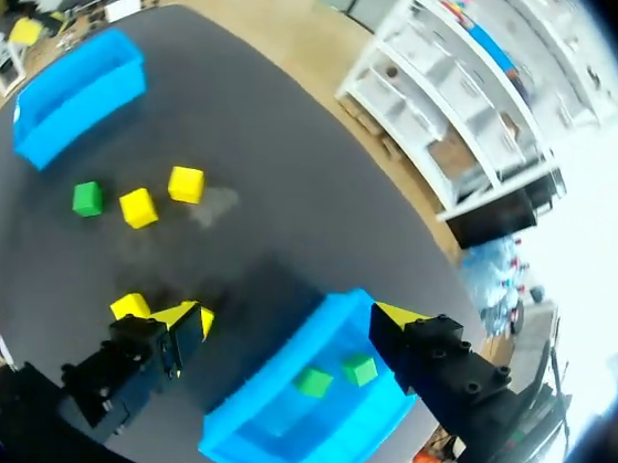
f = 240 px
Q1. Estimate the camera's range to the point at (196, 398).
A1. 7.4 in

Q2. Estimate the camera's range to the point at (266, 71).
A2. 13.3 in

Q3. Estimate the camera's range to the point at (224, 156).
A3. 10.7 in

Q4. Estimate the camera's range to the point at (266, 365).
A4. 8.7 in

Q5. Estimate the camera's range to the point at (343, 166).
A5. 13.0 in

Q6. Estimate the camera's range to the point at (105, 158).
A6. 8.3 in

